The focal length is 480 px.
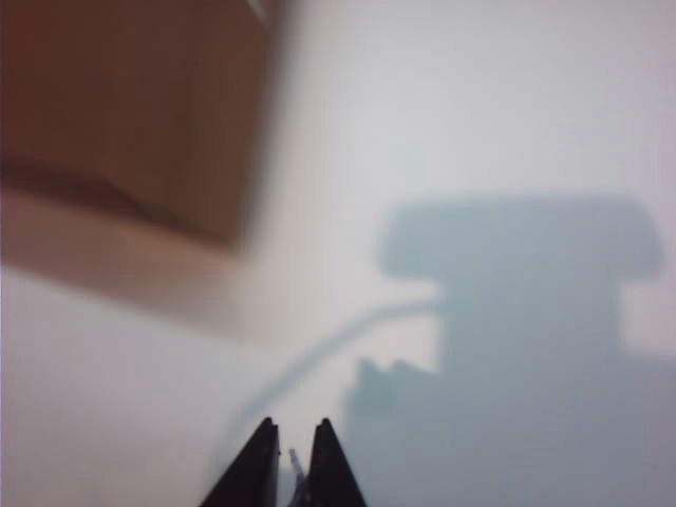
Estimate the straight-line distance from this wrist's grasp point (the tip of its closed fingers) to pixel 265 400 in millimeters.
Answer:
74

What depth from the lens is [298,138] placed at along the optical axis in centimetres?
17.2

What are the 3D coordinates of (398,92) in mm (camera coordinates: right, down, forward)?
(19, -54, 164)

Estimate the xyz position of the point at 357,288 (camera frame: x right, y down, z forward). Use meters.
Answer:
(0.005, 0.012, 0.162)

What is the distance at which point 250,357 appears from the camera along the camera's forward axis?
0.169 m

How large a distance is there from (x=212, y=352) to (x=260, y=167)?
6.8 cm

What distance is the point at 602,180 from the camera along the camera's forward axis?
0.482ft

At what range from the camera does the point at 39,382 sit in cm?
18.9

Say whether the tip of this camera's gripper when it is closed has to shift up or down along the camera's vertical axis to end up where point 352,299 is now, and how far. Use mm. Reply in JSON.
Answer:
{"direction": "up", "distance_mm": 21}

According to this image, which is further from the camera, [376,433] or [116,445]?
[116,445]

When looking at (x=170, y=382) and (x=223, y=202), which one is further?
(x=170, y=382)

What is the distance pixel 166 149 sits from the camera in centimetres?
11.8

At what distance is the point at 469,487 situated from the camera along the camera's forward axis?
14.8 cm

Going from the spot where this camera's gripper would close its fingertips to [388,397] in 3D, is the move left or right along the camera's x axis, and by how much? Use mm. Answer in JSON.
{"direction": "right", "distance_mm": 23}

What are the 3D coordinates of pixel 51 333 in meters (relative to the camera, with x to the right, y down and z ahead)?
(-0.115, 0.032, 0.190)

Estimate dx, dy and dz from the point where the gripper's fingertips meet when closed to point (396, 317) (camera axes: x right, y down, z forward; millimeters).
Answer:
(26, -16, 63)

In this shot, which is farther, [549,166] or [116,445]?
[116,445]

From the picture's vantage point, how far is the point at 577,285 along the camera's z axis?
0.146 meters

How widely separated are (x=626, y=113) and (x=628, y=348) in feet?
0.231

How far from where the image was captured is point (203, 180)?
136 millimetres

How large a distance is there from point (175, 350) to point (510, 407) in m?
0.117

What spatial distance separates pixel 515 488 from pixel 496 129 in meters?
0.111

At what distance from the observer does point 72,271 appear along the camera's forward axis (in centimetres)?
19.0

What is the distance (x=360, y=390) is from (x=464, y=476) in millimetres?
41

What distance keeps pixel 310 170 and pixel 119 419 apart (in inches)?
4.57
